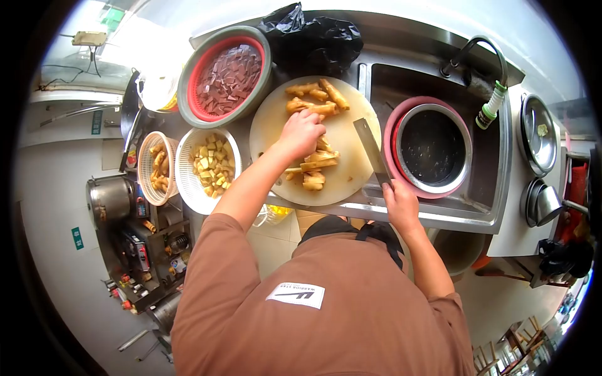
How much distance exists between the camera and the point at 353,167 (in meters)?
0.509

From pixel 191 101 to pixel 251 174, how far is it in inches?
15.61

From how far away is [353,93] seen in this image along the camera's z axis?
46.8cm

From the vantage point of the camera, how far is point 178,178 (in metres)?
0.550

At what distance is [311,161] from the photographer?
0.493 meters

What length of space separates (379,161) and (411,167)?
11.13 inches

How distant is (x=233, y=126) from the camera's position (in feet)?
1.680

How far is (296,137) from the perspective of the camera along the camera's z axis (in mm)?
404

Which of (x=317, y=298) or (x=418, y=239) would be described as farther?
(x=418, y=239)

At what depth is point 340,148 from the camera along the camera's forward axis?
506 millimetres

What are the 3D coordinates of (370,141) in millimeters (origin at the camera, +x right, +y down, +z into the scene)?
(139, -113, 398)

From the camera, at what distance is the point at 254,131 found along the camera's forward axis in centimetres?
53.1

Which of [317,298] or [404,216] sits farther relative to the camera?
[404,216]

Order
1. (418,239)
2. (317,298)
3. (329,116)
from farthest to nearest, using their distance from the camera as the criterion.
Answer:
(329,116) > (418,239) > (317,298)

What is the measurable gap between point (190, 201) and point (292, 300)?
50.5 centimetres

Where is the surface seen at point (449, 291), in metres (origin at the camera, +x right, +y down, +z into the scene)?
(0.305, 0.210, 0.292)

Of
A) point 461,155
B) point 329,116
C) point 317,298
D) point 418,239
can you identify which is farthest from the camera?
point 461,155

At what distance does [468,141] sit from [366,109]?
0.396 meters

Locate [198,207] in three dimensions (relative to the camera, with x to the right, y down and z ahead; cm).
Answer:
(-34.7, 4.7, 55.3)

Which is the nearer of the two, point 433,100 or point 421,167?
point 433,100

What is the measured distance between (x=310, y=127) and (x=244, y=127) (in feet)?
0.752

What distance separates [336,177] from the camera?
1.697 ft

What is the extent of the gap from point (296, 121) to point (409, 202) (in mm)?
305
